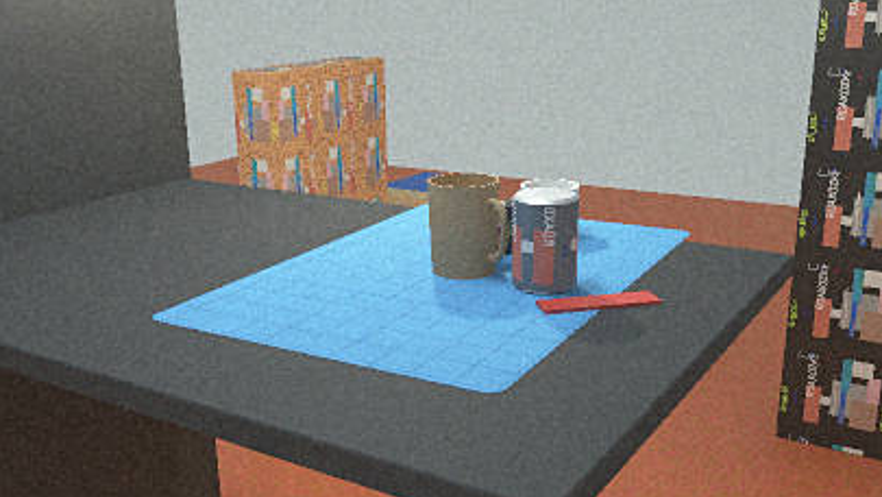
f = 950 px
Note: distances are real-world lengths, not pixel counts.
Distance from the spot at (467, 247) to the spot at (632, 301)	20.5 centimetres
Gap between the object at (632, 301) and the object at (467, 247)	9.1 centimetres
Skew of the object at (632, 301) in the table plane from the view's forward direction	77 deg
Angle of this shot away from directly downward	74 deg
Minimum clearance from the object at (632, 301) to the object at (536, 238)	2.1 centimetres
